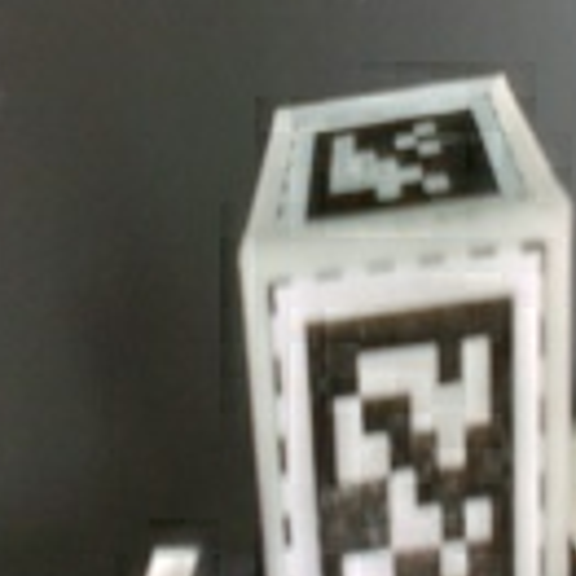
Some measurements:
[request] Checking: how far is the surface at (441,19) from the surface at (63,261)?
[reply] Somewhere around 11.5 cm.
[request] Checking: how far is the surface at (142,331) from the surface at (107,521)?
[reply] Somewhere around 3.6 cm.
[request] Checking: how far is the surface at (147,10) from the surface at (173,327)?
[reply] Somewhere around 5.2 cm.
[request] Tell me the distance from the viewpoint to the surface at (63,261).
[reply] Maybe 20.7 cm.
